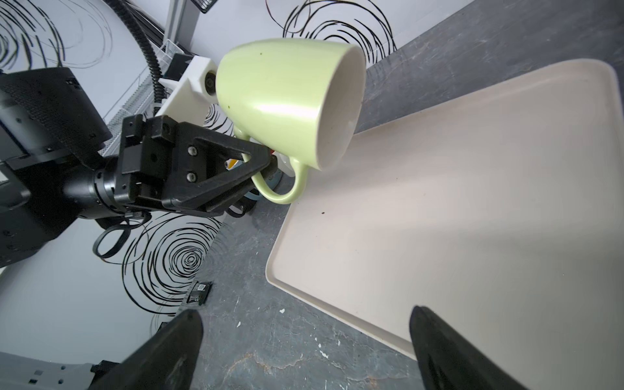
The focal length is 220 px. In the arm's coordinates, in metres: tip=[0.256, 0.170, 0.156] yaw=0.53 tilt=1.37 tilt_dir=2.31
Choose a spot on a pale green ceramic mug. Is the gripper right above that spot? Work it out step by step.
Pale green ceramic mug: at (289, 84)
Going straight down, the gripper lands at: (444, 372)
Offset right in the image ≈ 0.032 m, after correcting for the viewing angle (in raw pixels, the point is left of the landing spot)
Offset up in the image ≈ 0.110 m
Image right, in the arm's axes = (cos(yaw), sin(yaw)) = (cos(0.53), sin(0.53)) = (0.863, 0.506)
Image up, in the arm's axes = (-sin(yaw), cos(yaw)) = (-0.506, 0.863)
Move = offset right * image right + offset up * image up = 0.032 * (0.863, 0.506) + 0.110 * (-0.506, 0.863) = (-0.028, 0.111) m
New position = tip + move = (0.256, 0.170) + (-0.028, 0.111) = (0.228, 0.281) m
Distance to move = sqrt((-0.028)^2 + 0.111^2) = 0.114 m
Lined up (within 0.02 m)? 0.114 >= 0.02, so no
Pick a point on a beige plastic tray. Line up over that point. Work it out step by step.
Beige plastic tray: at (464, 215)
Going straight down, the gripper lands at: (444, 372)
Offset right in the image ≈ 0.068 m
Offset up in the image ≈ 0.105 m
Image right, in the arm's axes = (cos(yaw), sin(yaw)) = (cos(0.53), sin(0.53)) = (0.863, 0.506)
Image up, in the arm's axes = (-sin(yaw), cos(yaw)) = (-0.506, 0.863)
Move = offset right * image right + offset up * image up = 0.068 * (0.863, 0.506) + 0.105 * (-0.506, 0.863) = (0.006, 0.125) m
New position = tip + move = (0.256, 0.170) + (0.006, 0.125) = (0.262, 0.295) m
Distance to move = sqrt(0.006^2 + 0.125^2) = 0.125 m
Lined up before moving (within 0.02 m)? 0.125 >= 0.02, so no
